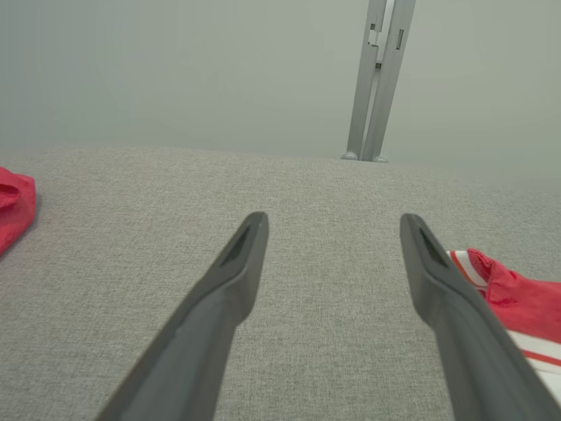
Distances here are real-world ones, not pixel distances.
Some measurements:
distance from point (467, 200) to point (460, 157) is roughly 44.2cm
The distance from the camera to point (331, 273) is 24.5cm.
The nearer to the camera, of point (460, 157) and point (467, 200), is point (467, 200).
The depth at point (399, 117) is 67.2cm.
Seen from the camera, point (376, 281) lies at a depth of 23.9cm.
In this image, the depth of point (512, 184) is roughly 38.7cm.
